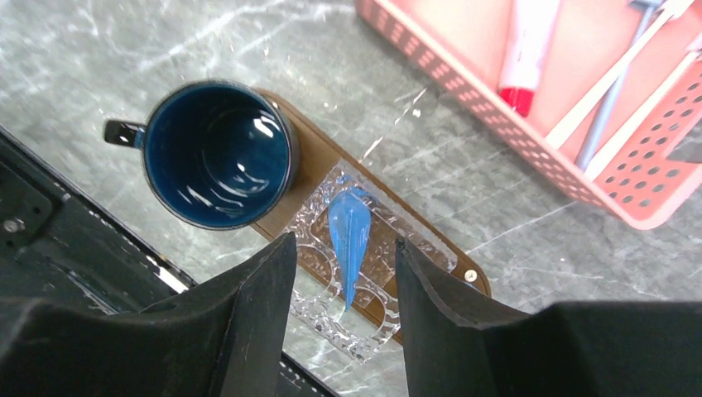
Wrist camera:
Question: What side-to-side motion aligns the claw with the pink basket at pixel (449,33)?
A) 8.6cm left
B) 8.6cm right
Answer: B) 8.6cm right

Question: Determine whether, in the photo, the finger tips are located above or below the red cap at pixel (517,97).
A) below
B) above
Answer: A) below

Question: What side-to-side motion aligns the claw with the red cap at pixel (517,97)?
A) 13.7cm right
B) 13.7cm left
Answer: A) 13.7cm right

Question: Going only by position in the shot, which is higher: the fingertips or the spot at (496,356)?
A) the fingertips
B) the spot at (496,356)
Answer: A) the fingertips

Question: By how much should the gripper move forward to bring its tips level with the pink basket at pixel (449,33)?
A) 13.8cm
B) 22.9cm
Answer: B) 22.9cm

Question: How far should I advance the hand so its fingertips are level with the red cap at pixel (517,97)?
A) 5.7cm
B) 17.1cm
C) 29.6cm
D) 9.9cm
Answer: B) 17.1cm

